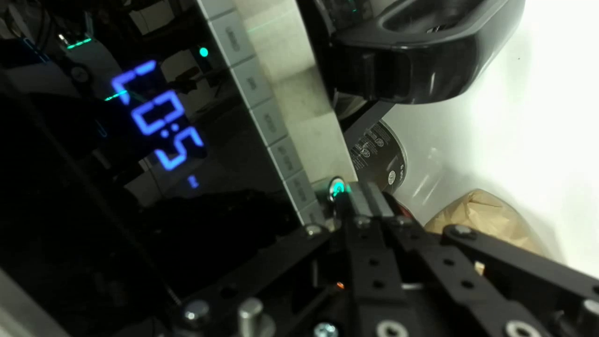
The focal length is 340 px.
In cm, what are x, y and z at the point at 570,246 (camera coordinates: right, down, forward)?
(29.7, 8.5, 37.9)

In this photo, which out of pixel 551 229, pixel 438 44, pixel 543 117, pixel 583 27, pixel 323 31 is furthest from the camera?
pixel 551 229

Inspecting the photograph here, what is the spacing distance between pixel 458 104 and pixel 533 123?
71 millimetres

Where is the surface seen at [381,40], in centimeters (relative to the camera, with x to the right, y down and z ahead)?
(3.9, -6.2, 16.6)

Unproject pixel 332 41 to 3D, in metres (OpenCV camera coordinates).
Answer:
(0.017, -0.068, 0.181)

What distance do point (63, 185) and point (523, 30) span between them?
349 mm

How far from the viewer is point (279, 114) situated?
138 mm

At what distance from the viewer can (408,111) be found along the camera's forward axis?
41.5 cm

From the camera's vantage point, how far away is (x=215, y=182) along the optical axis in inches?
4.88

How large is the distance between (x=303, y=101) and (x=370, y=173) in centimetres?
28.4

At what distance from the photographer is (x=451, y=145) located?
404mm

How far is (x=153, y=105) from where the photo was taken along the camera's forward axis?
4.16 inches

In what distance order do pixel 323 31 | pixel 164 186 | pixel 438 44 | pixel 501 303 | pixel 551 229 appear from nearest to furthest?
pixel 501 303 → pixel 164 186 → pixel 438 44 → pixel 323 31 → pixel 551 229

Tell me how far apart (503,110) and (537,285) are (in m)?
0.292

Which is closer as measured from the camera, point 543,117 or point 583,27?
point 583,27

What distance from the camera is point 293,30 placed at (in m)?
0.141

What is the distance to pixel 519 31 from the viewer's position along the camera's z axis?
0.979 ft

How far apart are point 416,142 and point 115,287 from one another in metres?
0.393

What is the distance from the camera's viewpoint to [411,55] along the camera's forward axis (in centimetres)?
15.9

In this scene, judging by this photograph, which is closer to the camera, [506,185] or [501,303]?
[501,303]

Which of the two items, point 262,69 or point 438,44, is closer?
point 262,69

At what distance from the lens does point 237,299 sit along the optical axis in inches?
3.46
